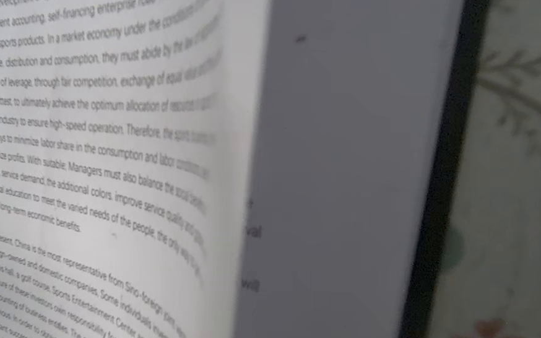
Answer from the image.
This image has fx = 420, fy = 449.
How much distance separates the camera from point 21,288 (inches)? 5.8
what is distance between point 273,226 and the top sheet near 69,197
In inches, please. 3.0
Measure how much further back the top sheet near 69,197 is relative to point 422,249. In inches, please. 1.6
Taking 5.1 inches as the threshold, is point 375,2 beyond it from the camera? (yes/no) No.
Estimate how far from the lens point 273,226 is. In inches, please. 4.0
